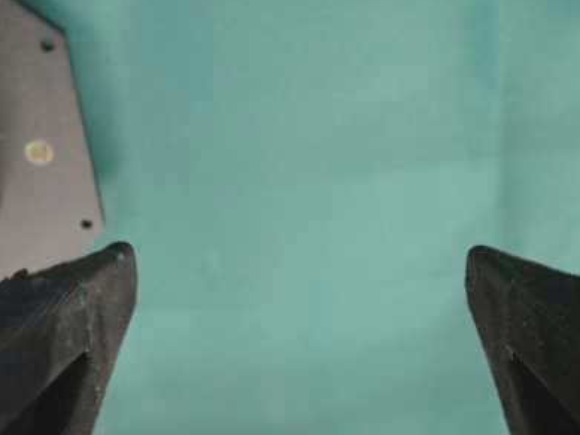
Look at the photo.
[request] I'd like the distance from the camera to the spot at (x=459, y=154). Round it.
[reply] 0.43m
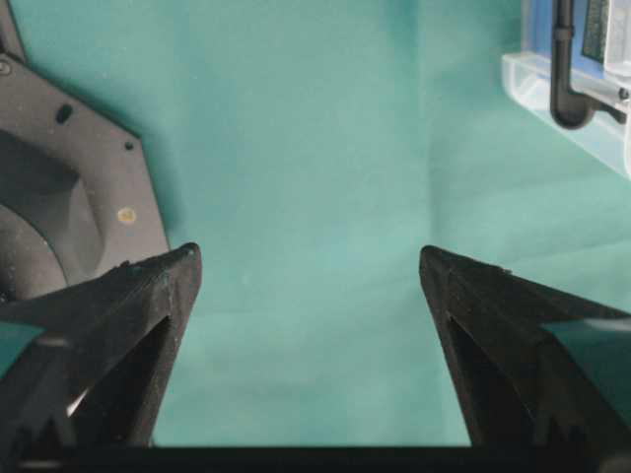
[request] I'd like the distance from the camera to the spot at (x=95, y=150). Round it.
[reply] 0.38m
